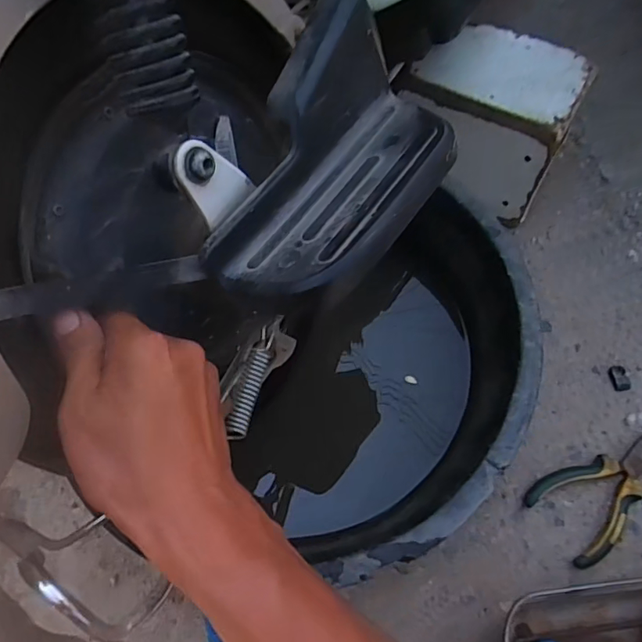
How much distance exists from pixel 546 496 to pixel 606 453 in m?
0.082

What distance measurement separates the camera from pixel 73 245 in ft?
1.000

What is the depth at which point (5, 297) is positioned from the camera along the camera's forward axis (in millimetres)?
254

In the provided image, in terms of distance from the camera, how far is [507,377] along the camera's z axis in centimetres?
46.7

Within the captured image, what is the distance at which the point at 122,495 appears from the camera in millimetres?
240

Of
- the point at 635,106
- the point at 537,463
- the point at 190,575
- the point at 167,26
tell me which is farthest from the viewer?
the point at 635,106

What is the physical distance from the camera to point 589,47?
33.95 inches

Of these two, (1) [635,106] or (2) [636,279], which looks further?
(1) [635,106]

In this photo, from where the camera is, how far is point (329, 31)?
1.072 feet

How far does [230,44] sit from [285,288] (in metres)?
0.211

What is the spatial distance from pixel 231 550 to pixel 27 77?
24.8 cm

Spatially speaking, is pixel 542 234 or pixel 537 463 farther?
pixel 542 234

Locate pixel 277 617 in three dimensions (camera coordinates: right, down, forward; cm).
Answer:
(-1.8, 12.7, 22.1)

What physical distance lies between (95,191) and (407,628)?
469mm

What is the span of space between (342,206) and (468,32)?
17.83 inches

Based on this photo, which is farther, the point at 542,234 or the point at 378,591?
the point at 542,234

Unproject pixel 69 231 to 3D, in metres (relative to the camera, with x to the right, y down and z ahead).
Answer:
(-0.149, -0.053, 0.304)

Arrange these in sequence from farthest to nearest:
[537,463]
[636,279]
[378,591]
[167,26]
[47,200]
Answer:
[636,279], [537,463], [378,591], [47,200], [167,26]

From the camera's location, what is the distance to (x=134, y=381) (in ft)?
0.825

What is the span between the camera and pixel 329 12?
1.092 ft

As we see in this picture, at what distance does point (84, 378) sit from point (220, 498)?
9.2 cm

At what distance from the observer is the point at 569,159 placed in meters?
0.744

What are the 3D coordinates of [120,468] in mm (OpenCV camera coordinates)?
(-94, 69, 242)
